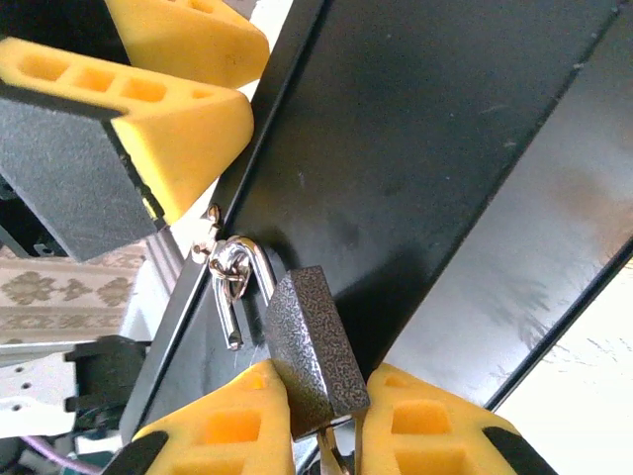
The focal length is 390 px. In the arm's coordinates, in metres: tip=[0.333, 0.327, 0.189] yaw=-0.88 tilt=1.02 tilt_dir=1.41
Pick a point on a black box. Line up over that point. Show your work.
Black box: pixel (425, 148)
Going straight down, the gripper lands at: (554, 354)
Offset right in the image ≈ 0.036 m (as if seen from straight overhead; perspective puts the point's pixel left of the landing spot)
Offset up in the image ≈ 0.047 m
Image right, in the arm's axes = (cos(yaw), sin(yaw)) = (cos(-0.88), sin(-0.88)) = (0.637, -0.771)
Image up, in the arm's axes = (-sin(yaw), cos(yaw)) = (0.771, 0.637)
Move = offset right · image right + offset up · image up = 0.036 · (0.637, -0.771) + 0.047 · (0.771, 0.637) = (0.059, 0.002) m
Goal = tip + move = (0.333, 0.327) + (0.059, 0.002) = (0.392, 0.329) m
Length of the move = √(0.059² + 0.002²) = 0.059 m
Lined up already (within 0.02 m)? 0.059 ≥ 0.02, so no
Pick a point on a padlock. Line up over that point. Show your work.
Padlock: pixel (315, 346)
Going straight down, the gripper lands at: (554, 354)
Offset right in the image ≈ 0.015 m (as if seen from straight overhead; perspective puts the point's pixel left of the landing spot)
Offset up in the image ≈ 0.010 m
Image right, in the arm's axes = (cos(yaw), sin(yaw)) = (cos(-0.88), sin(-0.88)) = (0.637, -0.771)
Image up, in the arm's axes = (-sin(yaw), cos(yaw)) = (0.771, 0.637)
Move = offset right · image right + offset up · image up = 0.015 · (0.637, -0.771) + 0.010 · (0.771, 0.637) = (0.017, -0.005) m
Goal = tip + move = (0.333, 0.327) + (0.017, -0.005) = (0.350, 0.322) m
Length of the move = √(0.017² + (-0.005)²) = 0.018 m
Lined up already (within 0.02 m)? 0.018 < 0.02, so yes
